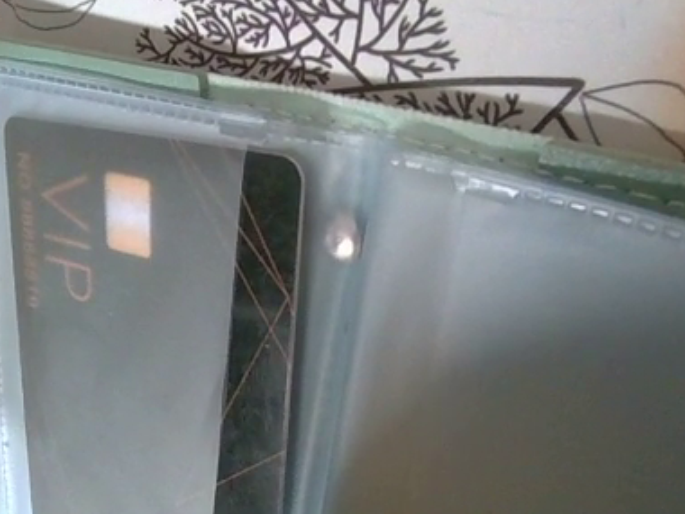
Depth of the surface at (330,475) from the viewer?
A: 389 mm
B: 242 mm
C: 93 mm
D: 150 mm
C
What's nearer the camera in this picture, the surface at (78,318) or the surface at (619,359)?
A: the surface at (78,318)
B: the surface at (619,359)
B
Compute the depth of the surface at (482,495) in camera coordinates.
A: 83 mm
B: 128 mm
A
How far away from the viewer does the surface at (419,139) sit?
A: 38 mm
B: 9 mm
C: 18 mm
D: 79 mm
D
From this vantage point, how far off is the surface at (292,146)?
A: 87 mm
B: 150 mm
A
